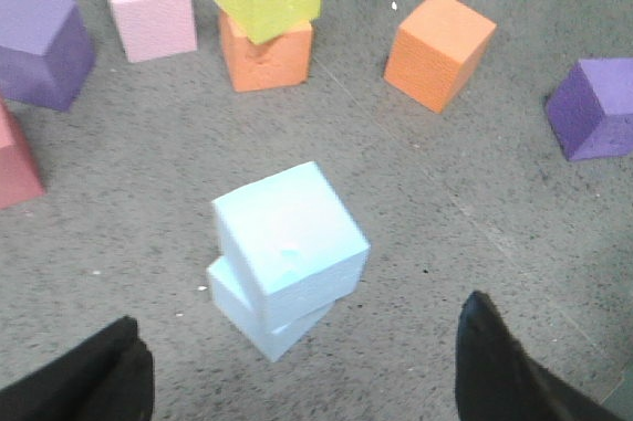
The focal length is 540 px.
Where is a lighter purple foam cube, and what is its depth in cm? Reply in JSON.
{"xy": [609, 105], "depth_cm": 42.0}
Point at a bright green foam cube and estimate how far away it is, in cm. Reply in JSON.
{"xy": [265, 19], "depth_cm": 39.8}
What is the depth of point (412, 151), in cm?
45.7
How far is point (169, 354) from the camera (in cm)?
35.5
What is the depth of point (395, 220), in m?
0.424
